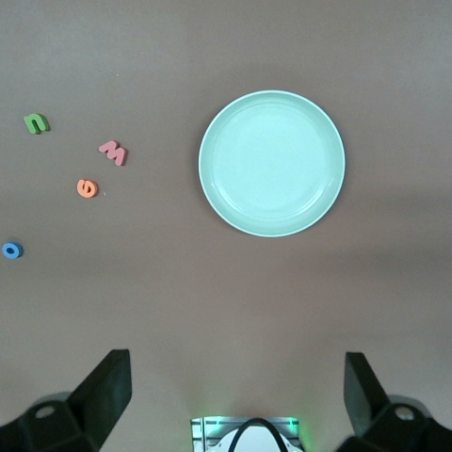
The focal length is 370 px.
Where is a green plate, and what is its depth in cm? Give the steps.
Position in the image: (271, 163)
Edge pixels: (198, 163), (345, 163)
Size in the image = 345 - 198 = 147 px
Actual size: about 19.9 cm
Depth = focal length * actual size / size in the image = 370 * 19.9 / 147 = 50.1 cm
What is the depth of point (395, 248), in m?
0.559
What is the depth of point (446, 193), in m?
0.534
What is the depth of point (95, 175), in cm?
52.0
